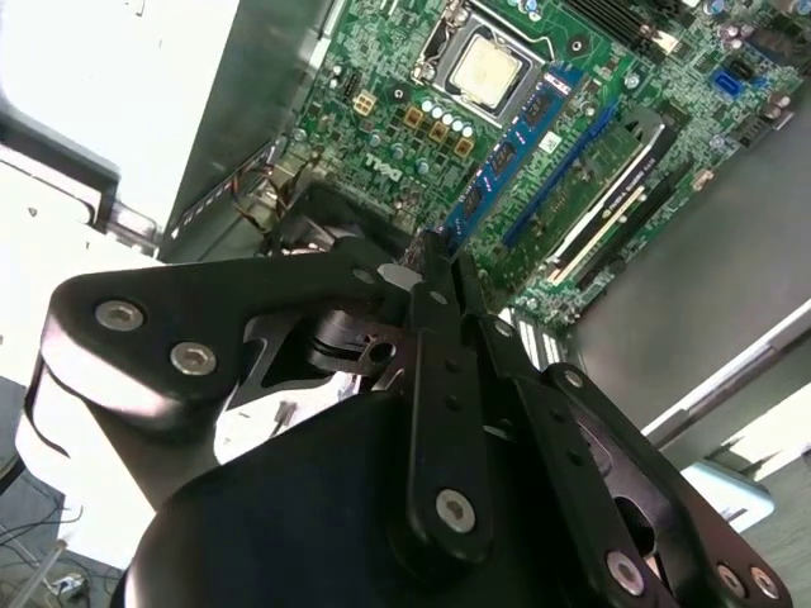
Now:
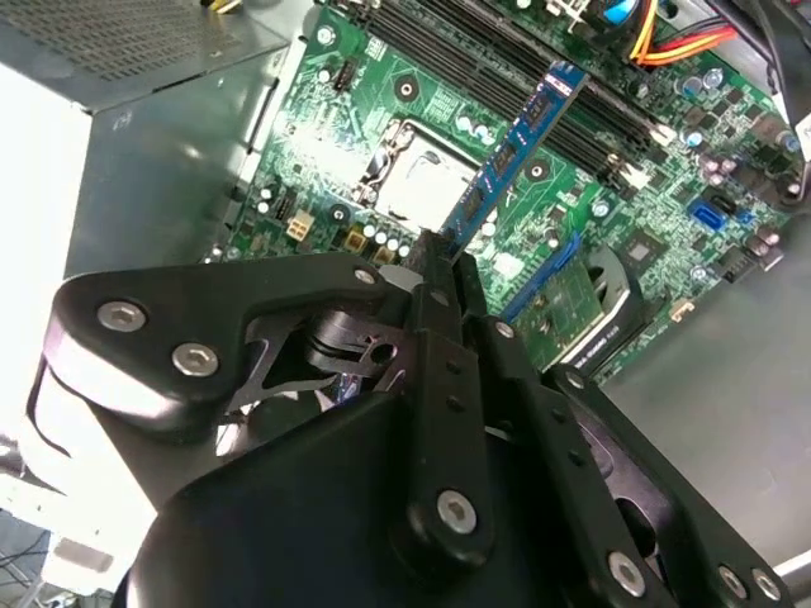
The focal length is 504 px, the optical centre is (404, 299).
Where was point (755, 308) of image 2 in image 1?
[769, 161]
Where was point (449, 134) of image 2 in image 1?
[501, 11]
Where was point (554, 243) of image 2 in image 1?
[591, 112]
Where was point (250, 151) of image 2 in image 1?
[320, 36]
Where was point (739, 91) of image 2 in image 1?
out of view
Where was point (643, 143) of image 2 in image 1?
[673, 9]
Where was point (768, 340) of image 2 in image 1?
[782, 179]
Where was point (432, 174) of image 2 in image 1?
[486, 48]
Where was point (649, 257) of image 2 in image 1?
[674, 128]
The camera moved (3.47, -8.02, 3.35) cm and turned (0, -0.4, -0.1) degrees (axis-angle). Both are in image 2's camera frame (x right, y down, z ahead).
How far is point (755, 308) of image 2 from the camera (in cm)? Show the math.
Match in image 1: (769, 161)
Lens distortion: small
With the camera's turn undone = (769, 161) rotated by (0, 0.4, 0.1) degrees = (775, 161)
Disparity in y = 161 − 308 = -147 px
Pixels from centre = 161 − 299 = -138 px
Depth = (focal length × move down − pixels from centre × move ahead) ÷ disparity = (504 × (-8.02) − (-138) × 3.35) ÷ (-147) = (-4042.08 − (-462.3)) ÷ (-147) = -3579.78 ÷ (-147) = 24.4 cm
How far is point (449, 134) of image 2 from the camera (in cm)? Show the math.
Match in image 1: (501, 11)
Lens distortion: small
With the camera's turn undone = (501, 11) rotated by (0, 0.4, 0.1) degrees = (505, 11)
Disparity in y = 11 − 134 = -123 px
Pixels from centre = 11 − 299 = -288 px
Depth = (focal length × move down − pixels from centre × move ahead) ÷ disparity = (504 × (-8.02) − (-288) × 3.35) ÷ (-123) = (-4042.08 − (-964.8)) ÷ (-123) = -3077.28 ÷ (-123) = 25.0 cm
